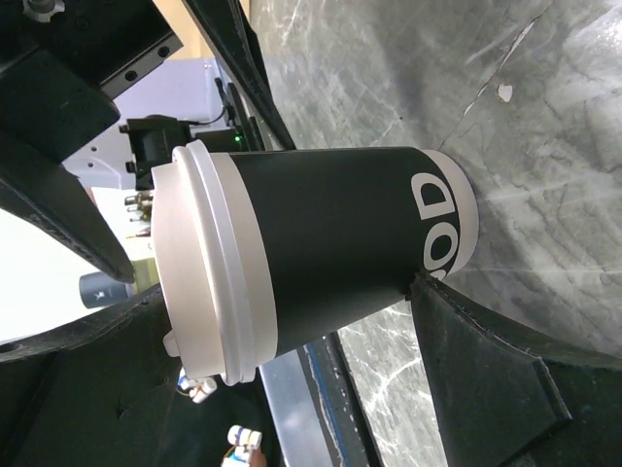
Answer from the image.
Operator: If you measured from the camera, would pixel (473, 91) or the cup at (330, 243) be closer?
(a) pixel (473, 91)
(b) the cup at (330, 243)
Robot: b
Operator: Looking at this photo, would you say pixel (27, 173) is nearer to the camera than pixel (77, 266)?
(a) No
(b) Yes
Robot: b
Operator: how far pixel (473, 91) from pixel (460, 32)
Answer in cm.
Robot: 2.4 cm
